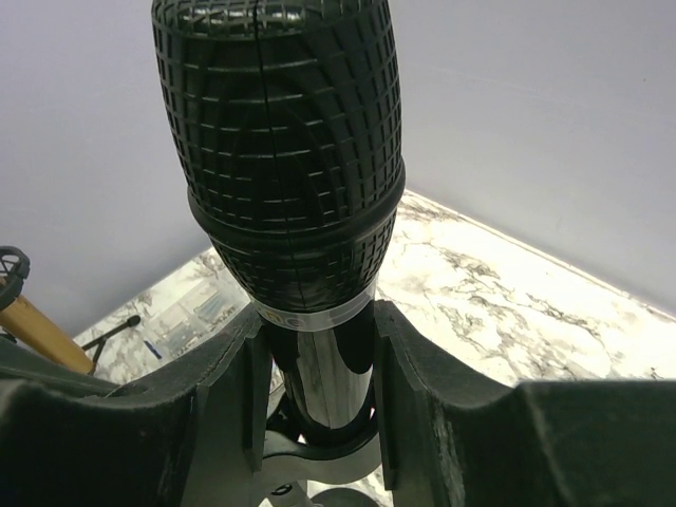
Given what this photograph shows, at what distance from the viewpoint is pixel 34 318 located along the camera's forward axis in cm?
43.8

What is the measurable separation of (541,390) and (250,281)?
0.073 metres

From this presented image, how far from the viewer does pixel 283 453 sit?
0.150 meters

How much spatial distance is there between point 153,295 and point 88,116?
0.979ft

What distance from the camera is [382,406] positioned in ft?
0.345

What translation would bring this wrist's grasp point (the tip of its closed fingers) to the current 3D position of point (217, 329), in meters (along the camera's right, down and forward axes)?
(-0.183, 0.092, 0.483)

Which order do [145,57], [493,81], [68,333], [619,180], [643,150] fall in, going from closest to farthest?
1. [643,150]
2. [619,180]
3. [493,81]
4. [145,57]
5. [68,333]

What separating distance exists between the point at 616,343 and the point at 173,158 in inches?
27.90

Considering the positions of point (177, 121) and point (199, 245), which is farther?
point (199, 245)

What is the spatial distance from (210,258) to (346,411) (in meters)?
0.660

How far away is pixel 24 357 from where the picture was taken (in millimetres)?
191

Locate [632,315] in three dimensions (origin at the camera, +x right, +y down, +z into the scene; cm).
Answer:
(37.2, 7.6, 52.3)

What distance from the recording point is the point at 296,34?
0.062 meters

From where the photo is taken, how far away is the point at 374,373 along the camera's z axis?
12.6 cm

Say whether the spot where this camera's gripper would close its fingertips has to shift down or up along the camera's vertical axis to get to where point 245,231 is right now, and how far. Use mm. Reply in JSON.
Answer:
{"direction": "up", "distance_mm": 24}

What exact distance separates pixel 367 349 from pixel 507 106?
50.0 cm

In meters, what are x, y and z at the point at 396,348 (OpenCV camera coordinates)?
(0.013, 0.021, 0.097)

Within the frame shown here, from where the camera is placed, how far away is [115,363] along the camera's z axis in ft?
2.056

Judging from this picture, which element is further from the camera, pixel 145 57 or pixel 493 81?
pixel 145 57

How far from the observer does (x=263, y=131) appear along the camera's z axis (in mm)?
69

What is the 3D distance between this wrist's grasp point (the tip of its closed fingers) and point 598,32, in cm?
43.5

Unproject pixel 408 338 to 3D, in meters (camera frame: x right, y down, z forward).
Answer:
(0.017, 0.020, 0.103)

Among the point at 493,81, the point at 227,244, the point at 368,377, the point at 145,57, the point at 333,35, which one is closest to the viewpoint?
the point at 333,35

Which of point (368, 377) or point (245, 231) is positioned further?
point (368, 377)

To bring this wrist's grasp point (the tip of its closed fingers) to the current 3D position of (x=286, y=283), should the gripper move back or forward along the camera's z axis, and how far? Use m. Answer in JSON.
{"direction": "back", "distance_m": 0.056}

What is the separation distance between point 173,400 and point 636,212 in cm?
56.4

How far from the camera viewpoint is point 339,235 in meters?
0.085
